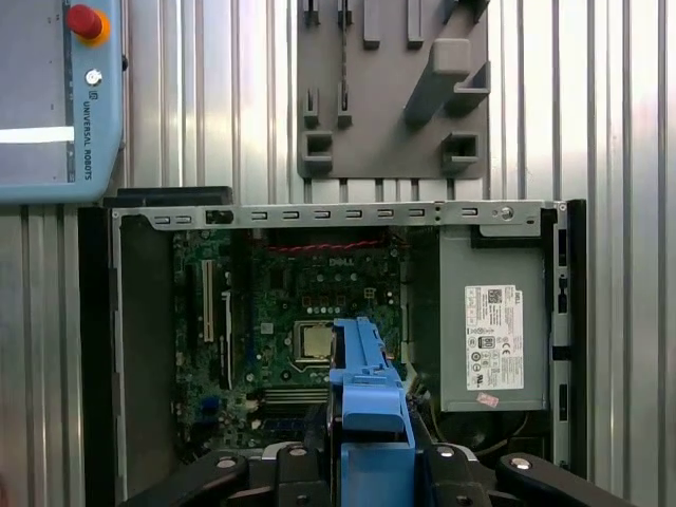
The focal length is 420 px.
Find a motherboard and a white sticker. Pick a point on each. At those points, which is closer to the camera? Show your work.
Motherboard: pixel (261, 298), depth ≈ 45.0 cm
White sticker: pixel (493, 306), depth ≈ 30.8 cm
Comparison: 30.8 < 45.0
Closer: white sticker
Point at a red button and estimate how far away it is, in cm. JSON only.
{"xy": [82, 20], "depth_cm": 39.7}
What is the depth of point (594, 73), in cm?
46.3
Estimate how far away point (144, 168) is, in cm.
45.9
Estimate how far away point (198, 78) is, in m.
0.460
